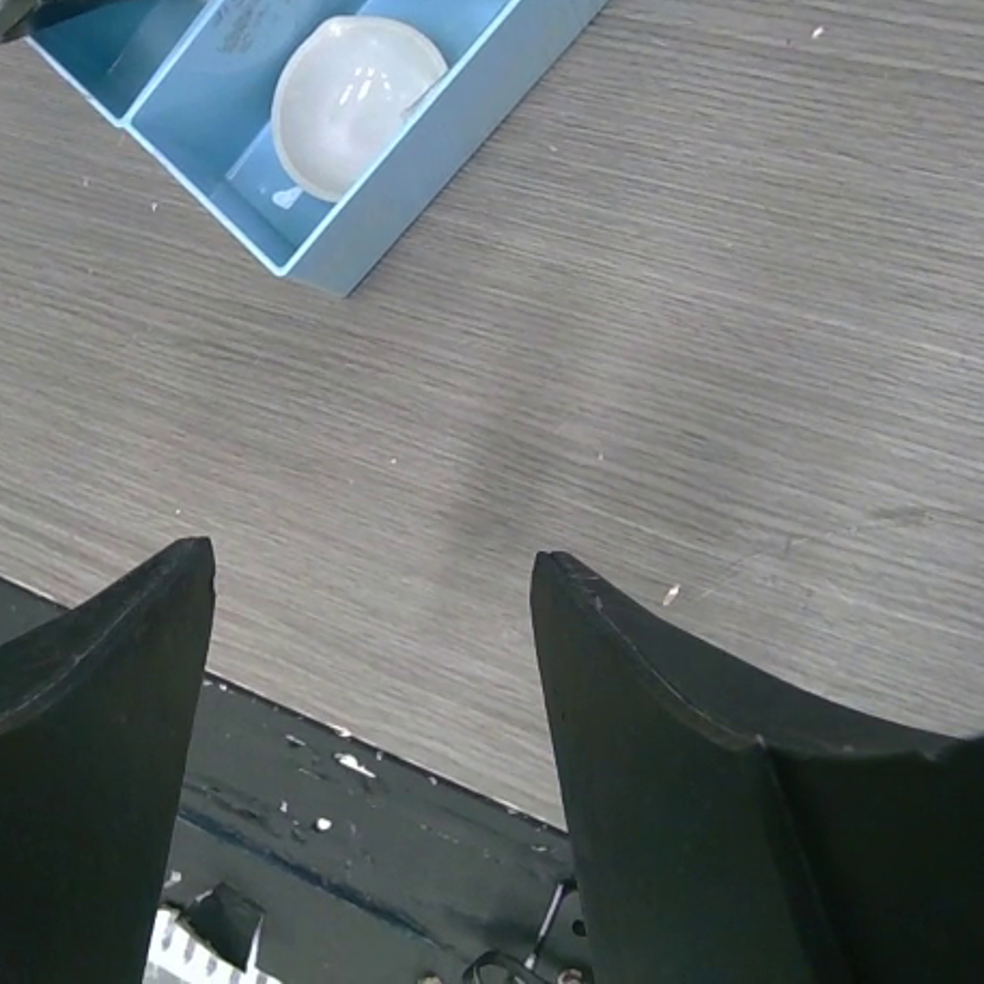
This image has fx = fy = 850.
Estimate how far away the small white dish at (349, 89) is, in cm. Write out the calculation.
Physical size ~ 6.3 cm
Edge pixels: (286, 171), (399, 24)
Apparent size = sqrt((399 - 286)**2 + (171 - 24)**2) = 185 px
Depth = focal length * physical size / apparent size = 850 * 6.3 / 185 = 28.9 cm
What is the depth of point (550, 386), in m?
0.303
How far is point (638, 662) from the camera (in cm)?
9.1
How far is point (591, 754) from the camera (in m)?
0.106
